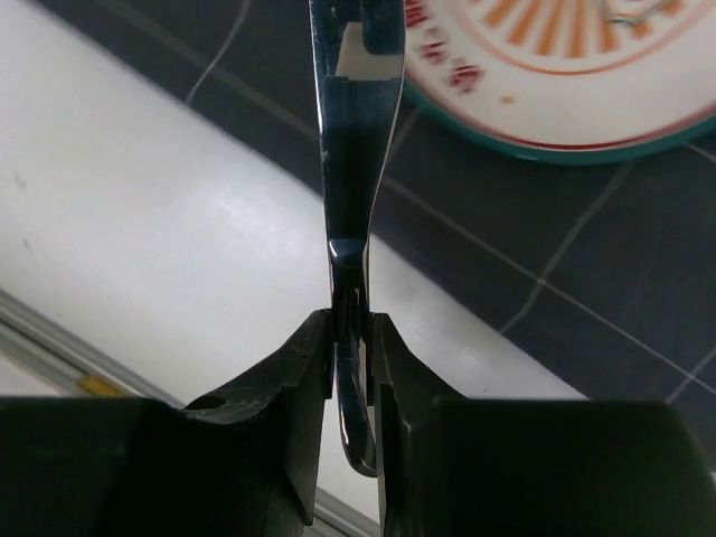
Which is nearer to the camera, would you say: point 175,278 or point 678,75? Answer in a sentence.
Of point 175,278 and point 678,75, the one in front from the camera's view is point 678,75.

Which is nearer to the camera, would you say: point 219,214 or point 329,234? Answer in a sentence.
Of point 219,214 and point 329,234, the one in front from the camera's view is point 329,234.

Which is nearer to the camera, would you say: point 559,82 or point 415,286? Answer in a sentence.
Of point 559,82 and point 415,286, the one in front from the camera's view is point 559,82.

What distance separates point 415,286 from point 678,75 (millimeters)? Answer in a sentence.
Point 415,286 and point 678,75 are 152 mm apart.

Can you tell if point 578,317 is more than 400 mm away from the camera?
No.

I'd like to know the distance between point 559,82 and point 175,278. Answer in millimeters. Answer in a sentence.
Measured in 3D, the distance from point 559,82 to point 175,278 is 235 mm.

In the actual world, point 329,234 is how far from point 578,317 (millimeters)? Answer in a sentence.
The straight-line distance between point 329,234 and point 578,317 is 162 mm.

